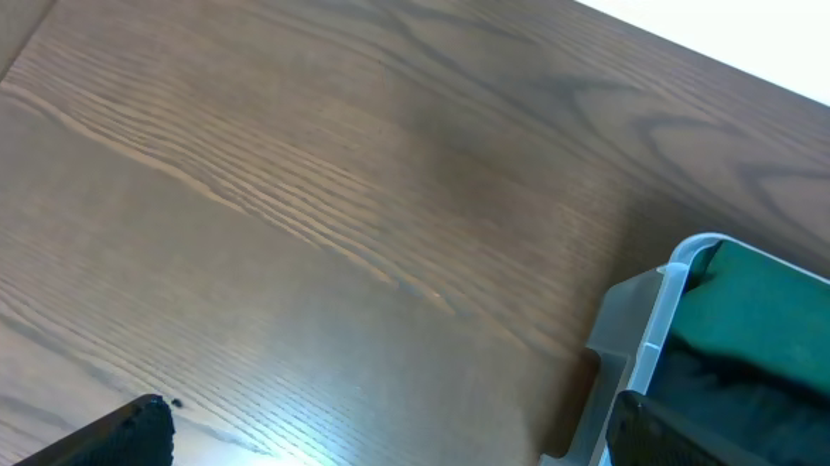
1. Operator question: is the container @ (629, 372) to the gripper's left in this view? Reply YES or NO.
NO
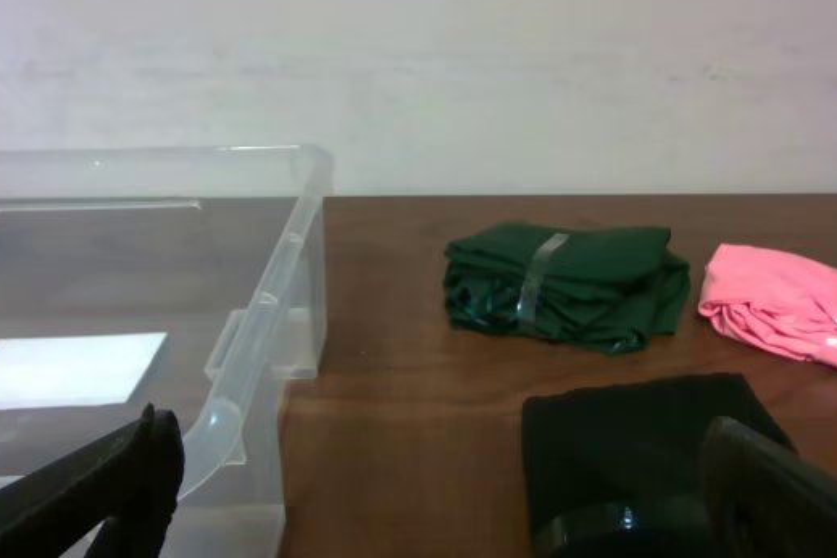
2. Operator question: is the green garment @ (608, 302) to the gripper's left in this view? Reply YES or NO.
NO
